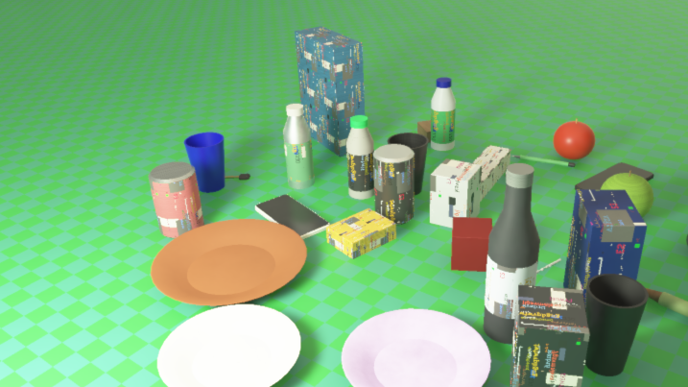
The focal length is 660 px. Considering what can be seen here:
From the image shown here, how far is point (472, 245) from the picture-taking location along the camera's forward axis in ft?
3.107

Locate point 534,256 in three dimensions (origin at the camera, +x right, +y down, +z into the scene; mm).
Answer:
(226, 75, 773)

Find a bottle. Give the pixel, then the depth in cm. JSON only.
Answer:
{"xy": [442, 116], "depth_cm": 131.3}

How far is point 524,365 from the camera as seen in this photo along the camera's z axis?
670 millimetres

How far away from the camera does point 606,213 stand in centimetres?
79.5

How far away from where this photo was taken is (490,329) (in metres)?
0.832

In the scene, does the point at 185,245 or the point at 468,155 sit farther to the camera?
the point at 468,155

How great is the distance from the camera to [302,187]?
4.027 feet

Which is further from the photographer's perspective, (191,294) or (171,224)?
(171,224)

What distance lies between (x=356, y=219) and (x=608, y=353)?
44.4cm

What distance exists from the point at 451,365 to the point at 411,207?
1.152ft

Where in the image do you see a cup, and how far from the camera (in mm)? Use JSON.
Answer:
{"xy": [612, 321], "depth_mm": 722}

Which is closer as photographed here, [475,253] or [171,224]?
[475,253]

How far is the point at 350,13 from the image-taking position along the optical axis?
2.462 metres

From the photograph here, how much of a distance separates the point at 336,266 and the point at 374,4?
1.809 meters

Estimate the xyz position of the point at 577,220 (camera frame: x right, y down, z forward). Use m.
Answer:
(0.302, 0.035, 0.847)

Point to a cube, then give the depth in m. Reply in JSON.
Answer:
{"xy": [470, 243], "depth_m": 0.946}

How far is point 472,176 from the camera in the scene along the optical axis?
3.417ft

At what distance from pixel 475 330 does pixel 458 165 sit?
1.108 ft

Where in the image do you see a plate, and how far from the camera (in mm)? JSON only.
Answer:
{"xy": [228, 352], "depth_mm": 833}

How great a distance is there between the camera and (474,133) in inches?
55.75
